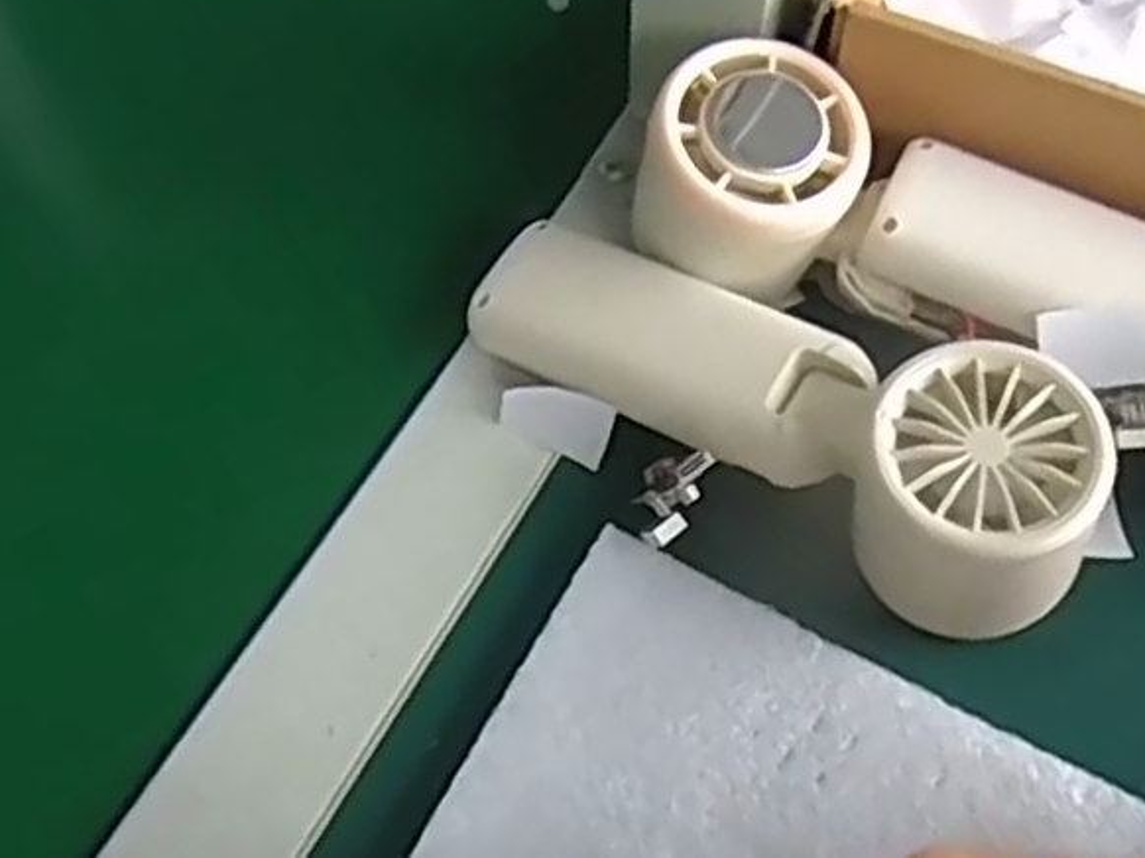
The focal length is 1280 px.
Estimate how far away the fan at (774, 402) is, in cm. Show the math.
Edges: (528, 224), (1076, 579)
Real size: about 16.1 cm
Size in the image = sqrt((1076 - 528)^2 + (579 - 224)^2) = 653 px
Distance = focal length * real size / size in the image = 1280 * 16.1 / 653 = 31.6 cm
